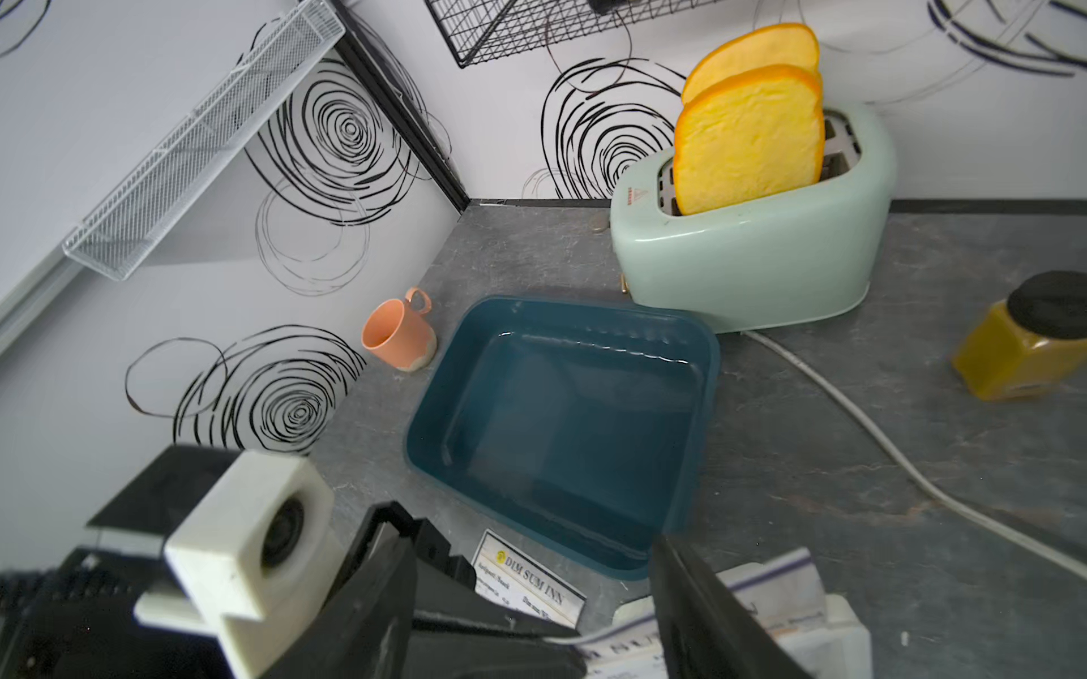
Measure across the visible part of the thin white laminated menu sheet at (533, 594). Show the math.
Real size ≈ 13.4 cm
Edges: (474, 556), (576, 622)
Size in the image = √((576 - 474)² + (622 - 556)²) = 121 px
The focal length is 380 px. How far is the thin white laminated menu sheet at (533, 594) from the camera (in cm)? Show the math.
Depth = focal length × real size / size in the image = 380 × 13.4 / 121 = 42.1 cm
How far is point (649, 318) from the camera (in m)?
0.42
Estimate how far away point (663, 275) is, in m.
0.37
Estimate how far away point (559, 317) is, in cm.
50.3
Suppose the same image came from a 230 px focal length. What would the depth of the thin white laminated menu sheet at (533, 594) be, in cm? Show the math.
Depth = focal length × real size / size in the image = 230 × 13.4 / 121 = 25.5 cm
